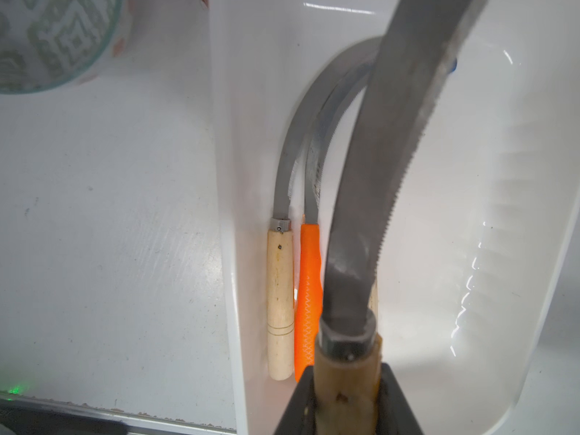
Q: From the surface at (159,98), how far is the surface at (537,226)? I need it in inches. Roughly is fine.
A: 12 in
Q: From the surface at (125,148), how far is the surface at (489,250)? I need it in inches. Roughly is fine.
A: 13 in
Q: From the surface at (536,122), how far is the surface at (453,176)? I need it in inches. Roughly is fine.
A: 3 in
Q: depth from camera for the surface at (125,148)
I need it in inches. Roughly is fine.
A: 8 in
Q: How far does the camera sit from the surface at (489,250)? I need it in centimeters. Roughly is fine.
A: 21 cm
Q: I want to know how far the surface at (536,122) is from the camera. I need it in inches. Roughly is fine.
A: 7 in
